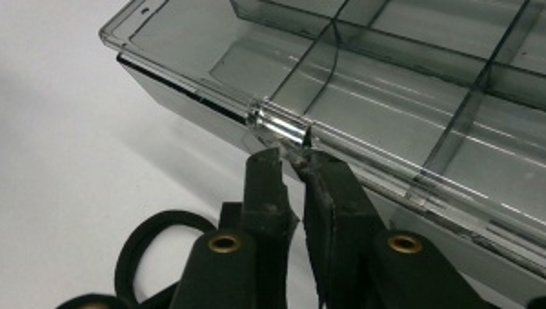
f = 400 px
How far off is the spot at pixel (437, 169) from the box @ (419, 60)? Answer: 1.8 inches.
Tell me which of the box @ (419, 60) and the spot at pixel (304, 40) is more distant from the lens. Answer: The spot at pixel (304, 40).
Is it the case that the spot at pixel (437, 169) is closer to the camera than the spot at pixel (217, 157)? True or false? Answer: True.
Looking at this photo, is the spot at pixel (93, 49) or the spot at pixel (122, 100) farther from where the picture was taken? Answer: The spot at pixel (93, 49).
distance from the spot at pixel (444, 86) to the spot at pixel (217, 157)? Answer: 3.8 inches.
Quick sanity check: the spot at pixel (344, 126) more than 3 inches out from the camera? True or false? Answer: True.
